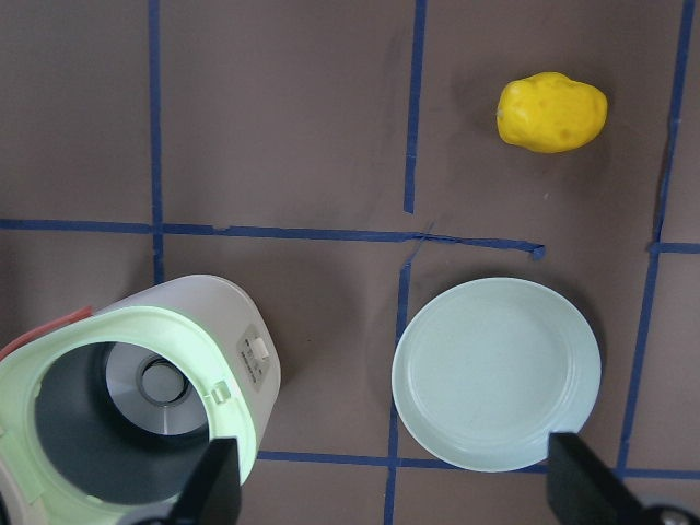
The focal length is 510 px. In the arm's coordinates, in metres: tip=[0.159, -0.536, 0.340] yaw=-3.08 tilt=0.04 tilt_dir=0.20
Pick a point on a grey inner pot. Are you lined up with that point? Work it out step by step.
Grey inner pot: pixel (125, 464)
Spot straight below the gripper: (378, 279)
Offset right in the image ~ -0.221 m
Offset up in the image ~ -0.141 m
Image right, in the arm's axes = (cos(yaw), sin(yaw)) = (cos(-3.08), sin(-3.08)) = (-0.998, -0.062)
Image up, in the arm's axes = (-sin(yaw), cos(yaw)) = (0.062, -0.998)
Move = offset right * image right + offset up * image up = -0.221 * (-0.998, -0.062) + (-0.141) * (0.062, -0.998) = (0.212, 0.154) m
Target = tip + move = (0.159, -0.536) + (0.212, 0.154) = (0.371, -0.382) m
Distance to move = sqrt(0.212**2 + 0.154**2) = 0.262 m
Lined up (within 0.02 m)? 0.262 >= 0.02, so no
